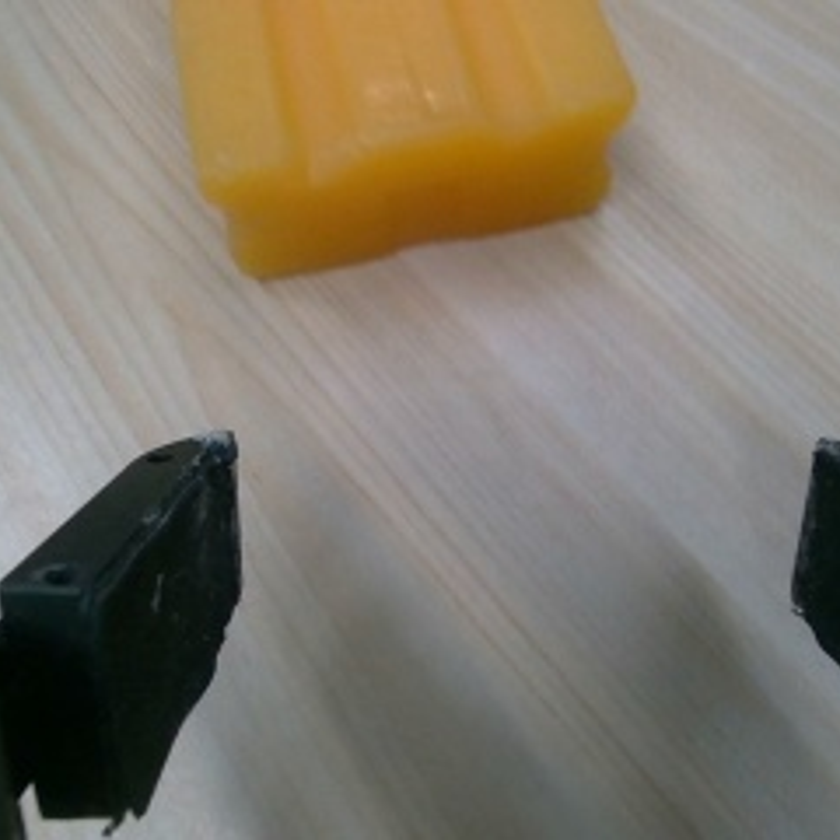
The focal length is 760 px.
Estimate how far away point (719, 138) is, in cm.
15.5
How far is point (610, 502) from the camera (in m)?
0.130
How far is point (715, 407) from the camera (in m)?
0.136
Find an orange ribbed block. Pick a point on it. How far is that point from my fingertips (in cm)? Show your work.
Where the fingertips would meet: at (503, 464), depth ~ 11.2 cm
Orange ribbed block: at (404, 113), depth ~ 12.1 cm
Ahead = object depth - fingertip depth = 12.1 - 11.2 = 0.9 cm
Right of the fingertips ~ -1.5 cm
Down from the fingertips ~ -5.5 cm
Total distance = sqrt(ahead**2 + right**2 + down**2) = sqrt(0.9**2 + (-1.5)**2 + (-5.5)**2) = 5.8 cm
